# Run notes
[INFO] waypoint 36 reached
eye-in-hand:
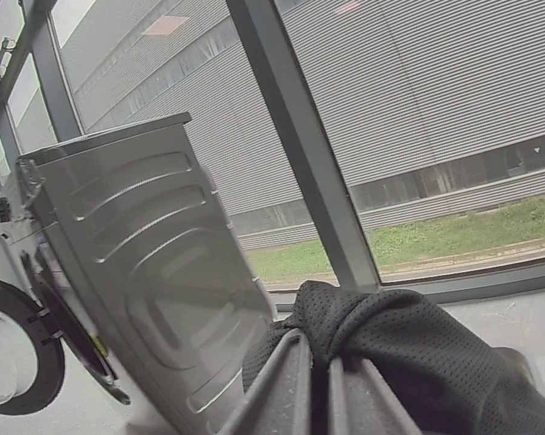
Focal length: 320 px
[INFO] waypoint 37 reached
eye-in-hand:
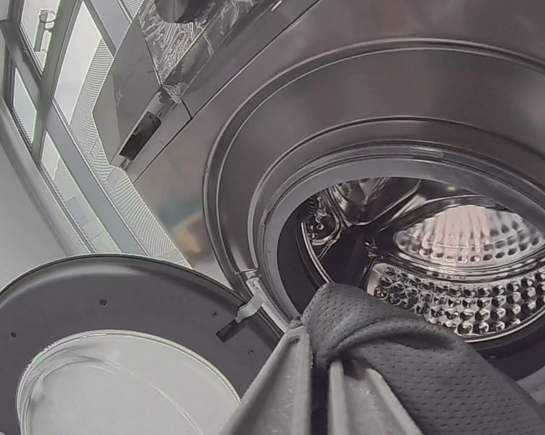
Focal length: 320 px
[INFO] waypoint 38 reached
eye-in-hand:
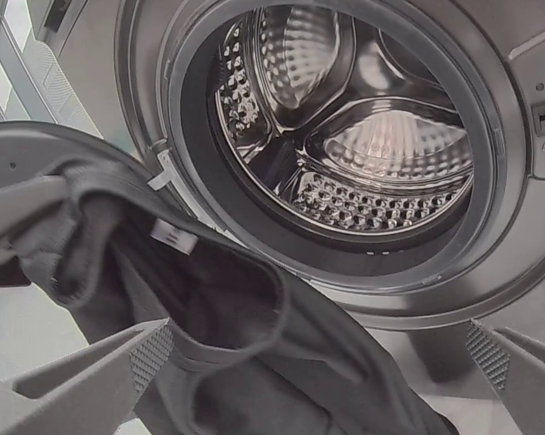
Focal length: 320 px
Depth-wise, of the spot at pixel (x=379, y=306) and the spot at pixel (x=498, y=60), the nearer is the spot at pixel (x=498, y=60).
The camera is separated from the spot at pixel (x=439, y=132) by 46.4 centimeters.
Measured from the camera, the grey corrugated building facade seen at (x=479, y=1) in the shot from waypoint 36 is 58.8 centimeters away.
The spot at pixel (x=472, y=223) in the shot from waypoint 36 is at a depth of 87.9 centimeters.
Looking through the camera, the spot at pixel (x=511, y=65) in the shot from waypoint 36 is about 62.4 centimeters away.
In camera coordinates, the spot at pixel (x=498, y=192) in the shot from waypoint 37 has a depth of 16.4 centimeters.
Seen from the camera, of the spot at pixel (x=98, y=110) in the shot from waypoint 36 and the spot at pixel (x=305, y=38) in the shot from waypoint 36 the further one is the spot at pixel (x=98, y=110) in the shot from waypoint 36.
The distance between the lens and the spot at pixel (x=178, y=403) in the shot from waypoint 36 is 60.8 centimeters.
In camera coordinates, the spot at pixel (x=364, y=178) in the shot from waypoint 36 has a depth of 100.4 centimeters.
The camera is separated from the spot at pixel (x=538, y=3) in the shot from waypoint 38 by 10.5 centimeters.
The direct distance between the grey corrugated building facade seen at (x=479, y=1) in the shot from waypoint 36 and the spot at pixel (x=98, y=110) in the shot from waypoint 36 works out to 183.9 centimeters.
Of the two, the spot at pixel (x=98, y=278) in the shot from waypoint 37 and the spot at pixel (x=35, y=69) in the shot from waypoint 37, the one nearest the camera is the spot at pixel (x=98, y=278) in the shot from waypoint 37.
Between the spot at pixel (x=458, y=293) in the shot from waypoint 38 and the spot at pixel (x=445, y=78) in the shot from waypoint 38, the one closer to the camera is the spot at pixel (x=445, y=78) in the shot from waypoint 38.
